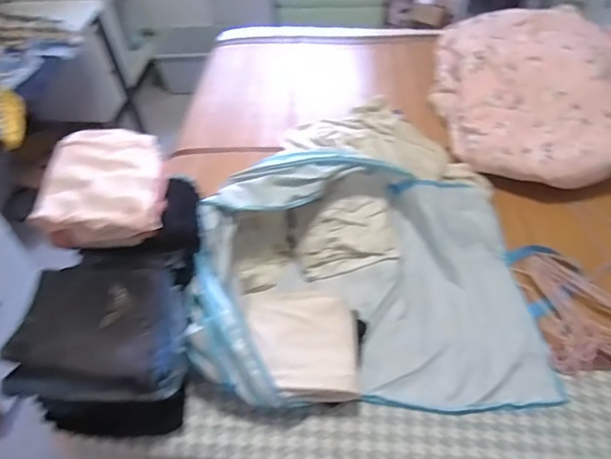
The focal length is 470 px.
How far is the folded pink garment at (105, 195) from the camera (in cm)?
101.2
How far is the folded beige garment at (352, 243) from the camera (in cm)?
125.1
